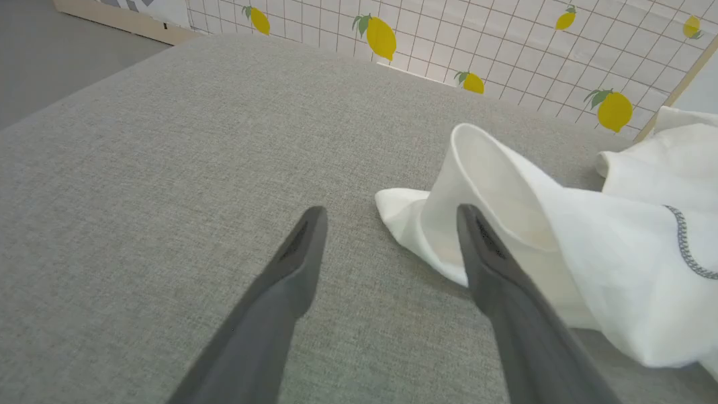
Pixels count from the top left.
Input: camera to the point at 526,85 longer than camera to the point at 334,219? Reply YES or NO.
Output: YES
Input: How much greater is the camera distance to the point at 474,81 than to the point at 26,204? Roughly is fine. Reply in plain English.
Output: Depth difference is 58 centimeters.
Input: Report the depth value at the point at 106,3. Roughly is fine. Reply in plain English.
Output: Maybe 96 centimeters.
